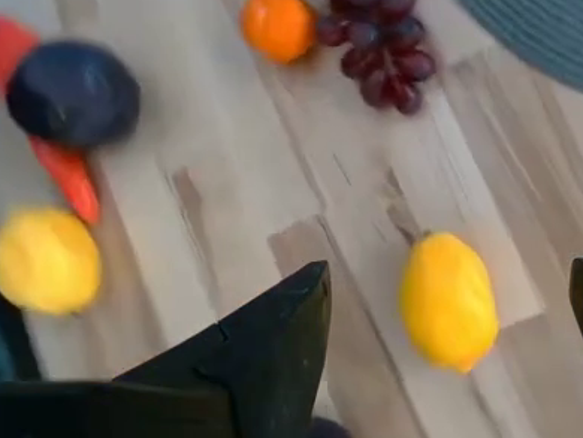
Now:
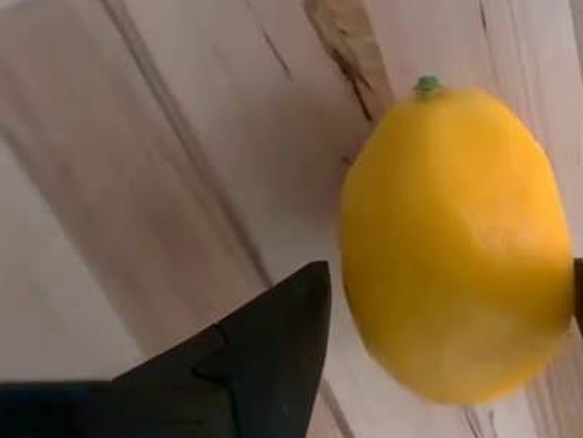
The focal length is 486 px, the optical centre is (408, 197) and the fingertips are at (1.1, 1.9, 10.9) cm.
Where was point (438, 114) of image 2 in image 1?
[427, 240]
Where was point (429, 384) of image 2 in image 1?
[436, 354]
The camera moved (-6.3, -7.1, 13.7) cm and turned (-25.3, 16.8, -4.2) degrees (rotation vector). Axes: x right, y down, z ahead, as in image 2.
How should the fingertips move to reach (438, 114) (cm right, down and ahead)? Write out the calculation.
Same point in image 1: (427, 240)
Lens distortion: small
Without the rotation = (427, 240) rotated by (25.3, -16.8, 4.2) degrees = (281, 10)
Shift in x = 281 - 438 = -157 px
Pixels from centre = 281 - 408 = -127 px
Depth = (focal length * move right - pixels from centre * move ahead) / shift = (486 * (-6.3) - (-127) * 13.7) / (-157) = (-3061.8 - (-1739.9)) / (-157) = -1321.9 / (-157) = 8.4 cm
Right of the camera = (x - centre x) * depth / focal length = (438 - 408) * 8.4 / 486 = 0.5 cm
Down from the camera = (y - centre y) * depth / focal length = (114 - 197) * 8.4 / 486 = -1.4 cm
From the fingertips = (right, down, depth) - fingertips = (0.5, -1.4, 8.4) - (1.1, 1.9, 10.9) = (-0.6, -3.3, -2.5) cm
Between the fingers? no
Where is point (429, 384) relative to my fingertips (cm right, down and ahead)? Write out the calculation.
Same point in image 1: (436, 354)
Lens distortion: small
Without the rotation = (436, 354) rotated by (25.3, -16.8, 4.2) degrees = (287, 130)
Shift in y = 130 - 384 = -254 px
Pixels from centre = 130 - 197 = -67 px
Depth = (focal length * move down - pixels from centre * move ahead) / shift = (486 * (-7.1) - (-67) * 13.7) / (-254) = (-3450.6 - (-917.9)) / (-254) = -2532.7 / (-254) = 10.0 cm
Right of the camera = (x - centre x) * depth / focal length = (429 - 408) * 10.0 / 486 = 0.4 cm
Down from the camera = (y - centre y) * depth / focal length = (384 - 197) * 10.0 / 486 = 3.8 cm
From the fingertips = (right, down, depth) - fingertips = (0.4, 3.8, 10.0) - (1.1, 1.9, 10.9) = (-0.7, 1.9, -0.9) cm
Between the fingers? maybe
